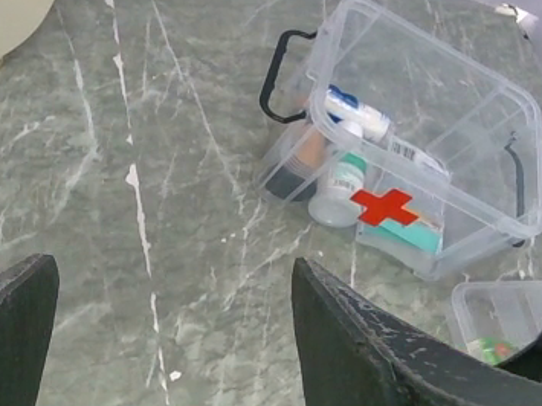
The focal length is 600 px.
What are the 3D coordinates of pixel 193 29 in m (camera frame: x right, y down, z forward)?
(-0.079, -0.174, 0.595)

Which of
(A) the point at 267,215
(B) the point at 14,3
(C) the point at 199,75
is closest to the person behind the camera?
(B) the point at 14,3

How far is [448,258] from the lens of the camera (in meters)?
0.55

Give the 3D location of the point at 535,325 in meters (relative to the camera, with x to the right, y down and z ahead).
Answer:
(0.259, 0.121, 0.624)

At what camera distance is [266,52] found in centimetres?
62.8

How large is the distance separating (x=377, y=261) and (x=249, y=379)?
179 mm

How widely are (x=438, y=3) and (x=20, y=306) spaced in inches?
31.98

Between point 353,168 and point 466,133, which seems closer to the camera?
point 353,168

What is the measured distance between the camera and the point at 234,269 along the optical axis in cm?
49.3

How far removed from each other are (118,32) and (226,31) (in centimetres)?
11.9

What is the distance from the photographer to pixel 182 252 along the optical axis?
47.6cm

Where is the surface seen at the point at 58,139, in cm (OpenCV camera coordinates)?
(-17.3, -5.2, 47.0)

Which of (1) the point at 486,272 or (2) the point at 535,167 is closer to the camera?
(2) the point at 535,167

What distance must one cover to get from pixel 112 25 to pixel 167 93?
0.09 m

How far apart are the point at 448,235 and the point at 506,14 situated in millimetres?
500

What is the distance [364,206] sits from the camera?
519 millimetres

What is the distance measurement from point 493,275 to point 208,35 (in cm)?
37.5

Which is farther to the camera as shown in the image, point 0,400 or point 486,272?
point 486,272

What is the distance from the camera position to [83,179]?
0.47 m

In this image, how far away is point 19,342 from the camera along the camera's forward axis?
0.380 ft

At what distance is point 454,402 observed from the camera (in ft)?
0.24

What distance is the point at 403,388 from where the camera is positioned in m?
0.09

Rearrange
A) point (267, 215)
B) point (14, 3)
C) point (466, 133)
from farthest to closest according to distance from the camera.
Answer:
point (466, 133)
point (267, 215)
point (14, 3)
